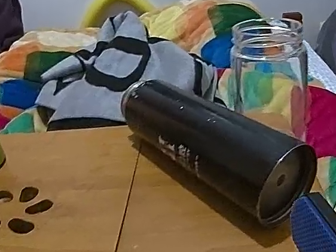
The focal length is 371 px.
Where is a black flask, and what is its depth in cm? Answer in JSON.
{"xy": [219, 151], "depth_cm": 25.6}
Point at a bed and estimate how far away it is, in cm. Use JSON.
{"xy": [216, 18], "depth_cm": 95.3}
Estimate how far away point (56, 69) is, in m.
0.71
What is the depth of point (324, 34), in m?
1.65
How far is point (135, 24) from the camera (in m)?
0.74
